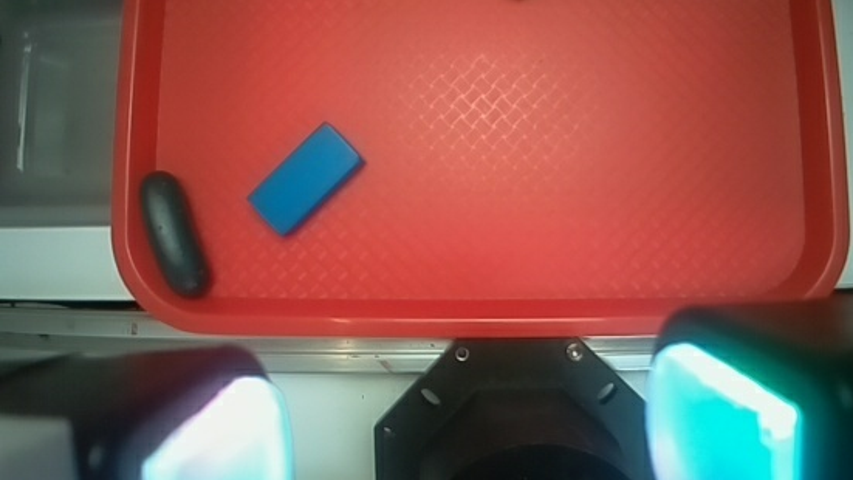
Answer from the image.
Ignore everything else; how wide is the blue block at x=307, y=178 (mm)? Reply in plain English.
Width-wise, the blue block at x=307, y=178 comes in at 34 millimeters.

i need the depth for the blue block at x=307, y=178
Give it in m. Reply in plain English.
In this image, the depth of the blue block at x=307, y=178 is roughly 0.301 meters.

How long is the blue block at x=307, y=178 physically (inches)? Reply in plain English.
The actual length of the blue block at x=307, y=178 is close to 2.7 inches.

